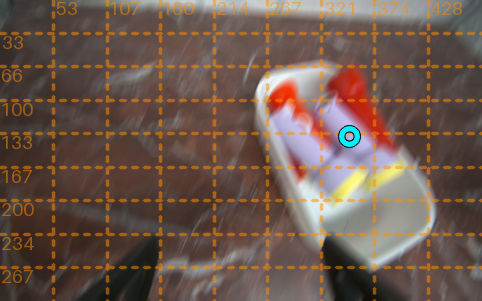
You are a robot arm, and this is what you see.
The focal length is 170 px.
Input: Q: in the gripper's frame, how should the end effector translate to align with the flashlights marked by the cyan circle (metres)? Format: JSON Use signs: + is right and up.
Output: {"right_m": 0.137, "up_m": 0.007}
